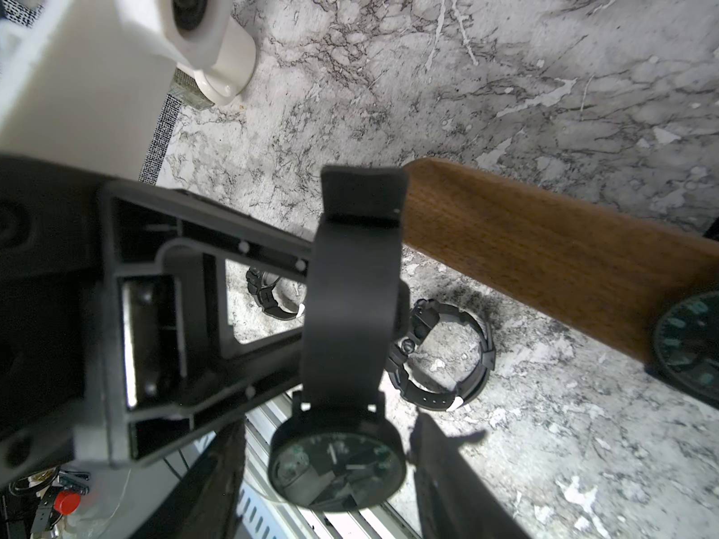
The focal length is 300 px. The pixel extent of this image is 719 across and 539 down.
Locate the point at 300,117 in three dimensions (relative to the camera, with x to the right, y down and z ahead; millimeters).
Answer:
(-71, -167, 345)

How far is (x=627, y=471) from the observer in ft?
0.634

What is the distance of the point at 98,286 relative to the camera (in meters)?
0.063

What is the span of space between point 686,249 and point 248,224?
0.154 metres

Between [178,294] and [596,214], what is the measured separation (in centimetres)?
16.0

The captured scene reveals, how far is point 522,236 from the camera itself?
0.149 m

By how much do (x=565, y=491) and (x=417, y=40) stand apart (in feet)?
1.125

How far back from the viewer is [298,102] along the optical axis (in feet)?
1.144

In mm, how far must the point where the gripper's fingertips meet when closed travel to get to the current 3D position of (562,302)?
115

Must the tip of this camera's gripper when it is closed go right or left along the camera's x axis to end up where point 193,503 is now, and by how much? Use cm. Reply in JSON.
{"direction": "left", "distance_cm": 2.5}

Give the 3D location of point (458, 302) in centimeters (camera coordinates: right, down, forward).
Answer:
(7.5, 2.3, 24.3)

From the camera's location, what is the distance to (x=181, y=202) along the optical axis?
0.232 ft

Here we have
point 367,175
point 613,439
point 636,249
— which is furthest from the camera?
point 613,439

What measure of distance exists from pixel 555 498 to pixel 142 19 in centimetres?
29.3

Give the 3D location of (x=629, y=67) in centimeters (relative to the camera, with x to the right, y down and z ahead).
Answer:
(17.2, -12.1, 20.9)

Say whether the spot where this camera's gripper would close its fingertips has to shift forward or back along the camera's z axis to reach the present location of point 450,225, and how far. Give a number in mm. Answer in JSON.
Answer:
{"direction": "forward", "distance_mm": 71}

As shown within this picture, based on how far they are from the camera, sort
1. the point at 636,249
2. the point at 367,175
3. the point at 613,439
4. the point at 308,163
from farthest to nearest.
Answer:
the point at 308,163 > the point at 613,439 > the point at 636,249 > the point at 367,175

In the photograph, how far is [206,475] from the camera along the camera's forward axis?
6.7 centimetres

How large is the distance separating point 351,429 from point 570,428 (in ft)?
0.620

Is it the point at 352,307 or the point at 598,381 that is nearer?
the point at 352,307

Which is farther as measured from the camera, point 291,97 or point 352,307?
point 291,97

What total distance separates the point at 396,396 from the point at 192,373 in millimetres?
208

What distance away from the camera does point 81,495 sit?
51.9 cm

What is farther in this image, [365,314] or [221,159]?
[221,159]

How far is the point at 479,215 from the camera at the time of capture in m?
0.158

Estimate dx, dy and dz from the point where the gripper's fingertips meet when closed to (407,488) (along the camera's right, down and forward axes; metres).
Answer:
(0.046, 0.113, 0.152)

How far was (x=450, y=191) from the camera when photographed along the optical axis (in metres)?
0.165
